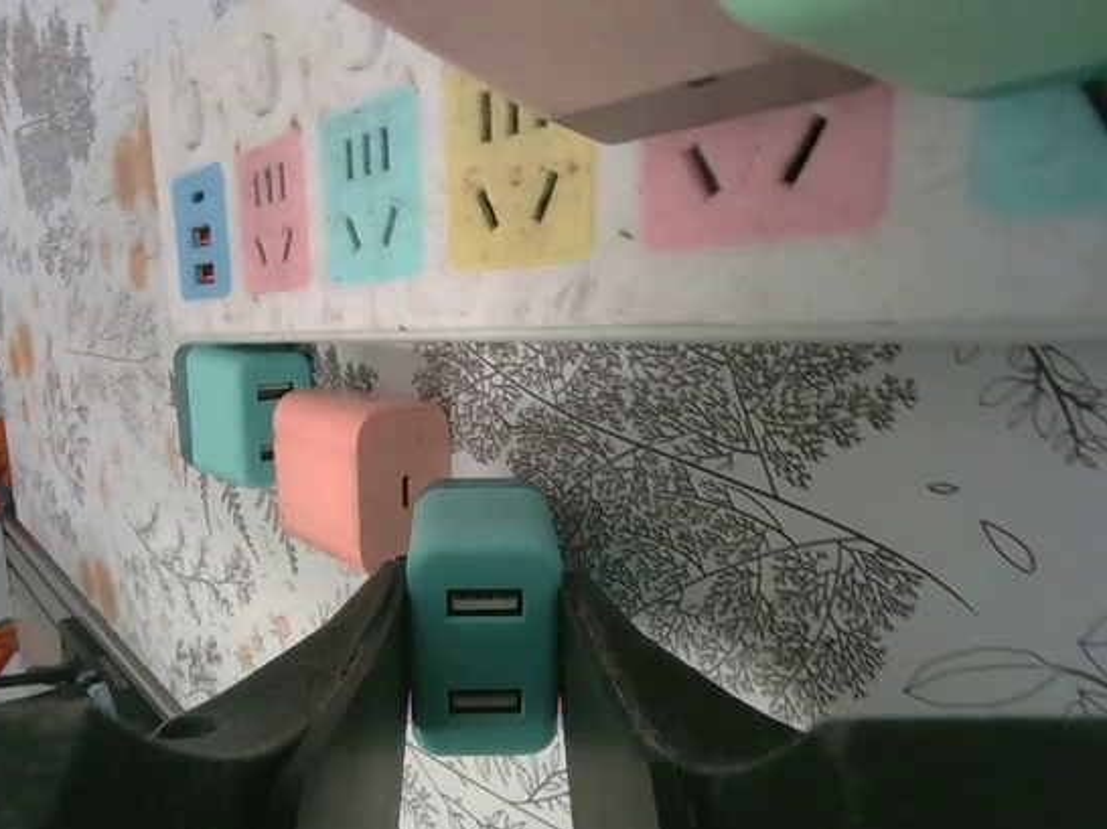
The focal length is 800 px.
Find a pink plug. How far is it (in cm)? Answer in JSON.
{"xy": [361, 479], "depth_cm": 18.2}
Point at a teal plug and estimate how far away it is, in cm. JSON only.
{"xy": [483, 617], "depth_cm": 13.2}
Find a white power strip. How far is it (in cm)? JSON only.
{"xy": [694, 244], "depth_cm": 10.4}
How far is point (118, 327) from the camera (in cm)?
37.5
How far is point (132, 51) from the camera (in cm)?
31.2
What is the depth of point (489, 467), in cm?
18.9
